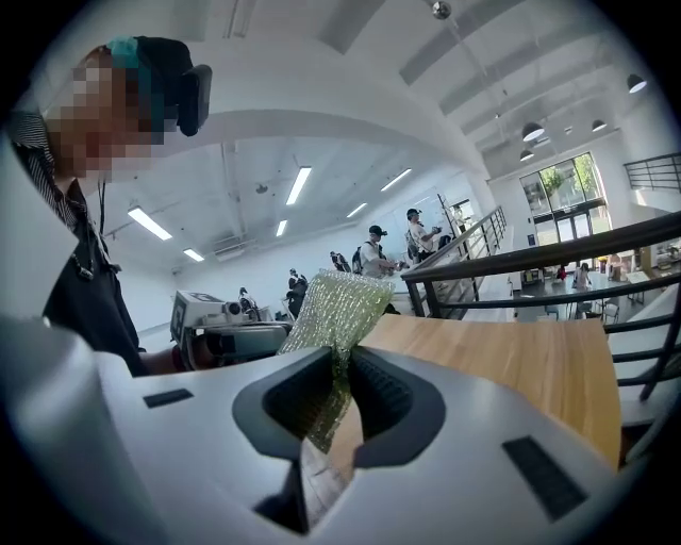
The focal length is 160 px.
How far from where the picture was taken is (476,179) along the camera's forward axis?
134.97 inches

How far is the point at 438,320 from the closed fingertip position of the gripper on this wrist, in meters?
0.849

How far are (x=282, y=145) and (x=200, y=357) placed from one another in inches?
127.58

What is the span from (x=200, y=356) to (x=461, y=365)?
674mm

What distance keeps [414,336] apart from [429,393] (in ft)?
2.542

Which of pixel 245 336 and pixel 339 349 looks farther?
pixel 245 336

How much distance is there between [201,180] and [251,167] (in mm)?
961

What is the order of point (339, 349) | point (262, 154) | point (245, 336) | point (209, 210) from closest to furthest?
point (339, 349), point (245, 336), point (262, 154), point (209, 210)

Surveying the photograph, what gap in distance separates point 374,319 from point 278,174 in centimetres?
378.5

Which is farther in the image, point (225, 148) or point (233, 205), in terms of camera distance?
point (233, 205)

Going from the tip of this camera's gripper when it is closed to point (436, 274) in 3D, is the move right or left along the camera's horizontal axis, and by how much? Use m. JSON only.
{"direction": "right", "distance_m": 0.557}

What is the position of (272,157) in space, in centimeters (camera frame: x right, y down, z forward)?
(-125.6, -207.0, 248.2)

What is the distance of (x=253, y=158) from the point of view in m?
2.301

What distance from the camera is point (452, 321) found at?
68.0 centimetres

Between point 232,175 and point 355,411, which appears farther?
point 232,175

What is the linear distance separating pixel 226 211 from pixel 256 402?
15.000 ft

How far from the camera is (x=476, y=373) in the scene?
35.9 centimetres

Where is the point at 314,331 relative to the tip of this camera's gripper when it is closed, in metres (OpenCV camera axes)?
(-0.014, -0.005, 0.012)

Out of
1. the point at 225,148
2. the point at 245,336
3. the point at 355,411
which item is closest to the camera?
the point at 245,336

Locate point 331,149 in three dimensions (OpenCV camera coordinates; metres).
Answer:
(-0.197, -2.415, 2.804)

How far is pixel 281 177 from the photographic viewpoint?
10.250 feet

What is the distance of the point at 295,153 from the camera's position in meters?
2.609

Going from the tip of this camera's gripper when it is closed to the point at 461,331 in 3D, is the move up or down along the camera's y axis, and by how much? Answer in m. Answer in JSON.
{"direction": "down", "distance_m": 0.219}

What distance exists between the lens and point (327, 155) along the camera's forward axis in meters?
2.957

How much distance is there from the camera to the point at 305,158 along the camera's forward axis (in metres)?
2.816

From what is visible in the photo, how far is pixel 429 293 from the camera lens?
90.8 centimetres

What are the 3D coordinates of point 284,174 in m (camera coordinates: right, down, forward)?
(-1.214, -2.049, 3.061)
